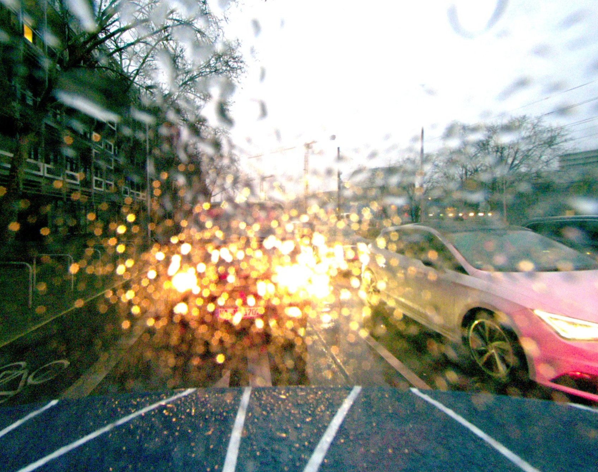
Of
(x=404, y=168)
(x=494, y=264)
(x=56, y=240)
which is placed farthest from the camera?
(x=404, y=168)

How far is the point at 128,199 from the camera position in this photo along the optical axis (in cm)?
3568

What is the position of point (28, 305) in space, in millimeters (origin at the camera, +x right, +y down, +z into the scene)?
(-5648, 1464, 5989)

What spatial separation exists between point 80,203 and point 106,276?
2125cm

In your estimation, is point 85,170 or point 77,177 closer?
point 77,177

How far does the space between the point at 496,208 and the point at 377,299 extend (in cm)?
7634

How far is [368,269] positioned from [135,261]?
447 inches

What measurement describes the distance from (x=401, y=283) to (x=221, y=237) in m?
2.90

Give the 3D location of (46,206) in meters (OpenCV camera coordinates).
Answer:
(-18.11, -2.09, 20.54)

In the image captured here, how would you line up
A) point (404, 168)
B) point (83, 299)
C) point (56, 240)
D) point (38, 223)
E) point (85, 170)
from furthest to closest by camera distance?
point (404, 168), point (85, 170), point (56, 240), point (38, 223), point (83, 299)

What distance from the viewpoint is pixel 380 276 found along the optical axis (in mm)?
5356

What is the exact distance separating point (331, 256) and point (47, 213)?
21.8m

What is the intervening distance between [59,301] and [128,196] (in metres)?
32.4

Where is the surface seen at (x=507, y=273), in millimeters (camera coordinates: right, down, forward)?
(2694, 489, 4811)

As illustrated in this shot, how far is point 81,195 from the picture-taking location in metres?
23.5

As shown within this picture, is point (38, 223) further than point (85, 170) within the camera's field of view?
No

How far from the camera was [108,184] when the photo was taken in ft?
104

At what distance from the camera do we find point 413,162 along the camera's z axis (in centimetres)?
7421

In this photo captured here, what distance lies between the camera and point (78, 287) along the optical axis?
25.2ft

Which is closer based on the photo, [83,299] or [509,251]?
[509,251]

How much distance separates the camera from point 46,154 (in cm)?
2057

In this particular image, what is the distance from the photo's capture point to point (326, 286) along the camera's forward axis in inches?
392

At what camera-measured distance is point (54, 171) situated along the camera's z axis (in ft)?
71.5
